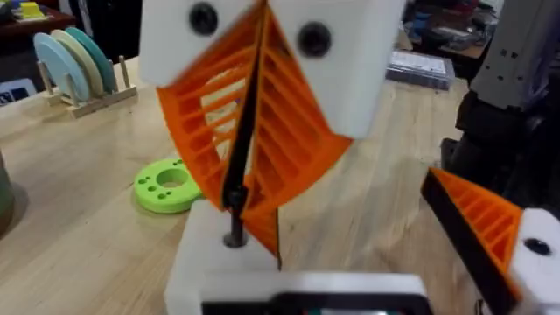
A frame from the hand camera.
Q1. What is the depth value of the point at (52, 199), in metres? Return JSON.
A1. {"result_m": 0.374}

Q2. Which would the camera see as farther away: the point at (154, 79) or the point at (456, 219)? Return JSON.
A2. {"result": "point at (456, 219)"}

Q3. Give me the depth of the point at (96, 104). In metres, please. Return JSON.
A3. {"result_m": 0.542}

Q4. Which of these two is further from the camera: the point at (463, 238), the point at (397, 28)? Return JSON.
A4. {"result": "point at (463, 238)"}

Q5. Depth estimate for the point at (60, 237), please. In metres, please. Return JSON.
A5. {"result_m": 0.332}

